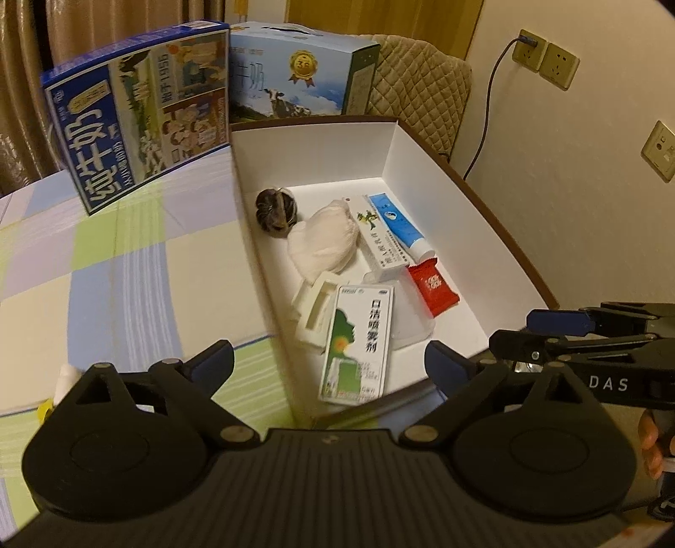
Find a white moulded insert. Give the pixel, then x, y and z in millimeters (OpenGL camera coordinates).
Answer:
[314,310], at (-15, -43, -317)

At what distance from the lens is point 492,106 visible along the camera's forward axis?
664mm

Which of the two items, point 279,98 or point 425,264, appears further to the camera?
point 279,98

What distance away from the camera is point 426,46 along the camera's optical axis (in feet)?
1.86

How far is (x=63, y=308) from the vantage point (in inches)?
11.21

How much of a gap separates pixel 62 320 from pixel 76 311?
0.02m

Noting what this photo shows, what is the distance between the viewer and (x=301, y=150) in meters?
0.41

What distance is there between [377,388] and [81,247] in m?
0.42

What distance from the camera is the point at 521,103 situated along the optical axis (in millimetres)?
582

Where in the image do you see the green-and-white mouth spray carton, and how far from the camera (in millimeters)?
(358, 341), 275 millimeters

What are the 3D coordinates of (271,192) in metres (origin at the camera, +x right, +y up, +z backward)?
(-0.072, 0.093, -0.378)

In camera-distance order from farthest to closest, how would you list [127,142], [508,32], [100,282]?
[508,32], [127,142], [100,282]

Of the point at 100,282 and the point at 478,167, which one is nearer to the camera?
the point at 100,282

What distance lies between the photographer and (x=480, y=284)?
13.47 inches

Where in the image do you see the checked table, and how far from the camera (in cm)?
[126,261], 34.3 cm

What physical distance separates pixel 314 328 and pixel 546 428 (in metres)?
0.26

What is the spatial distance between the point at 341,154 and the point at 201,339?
31.7 cm

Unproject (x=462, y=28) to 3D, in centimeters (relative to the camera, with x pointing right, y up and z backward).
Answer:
(34.1, 61.5, -58.3)

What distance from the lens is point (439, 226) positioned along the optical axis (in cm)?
39.8

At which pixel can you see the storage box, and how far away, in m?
(442, 190), 0.375 m

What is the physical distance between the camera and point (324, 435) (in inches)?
2.37
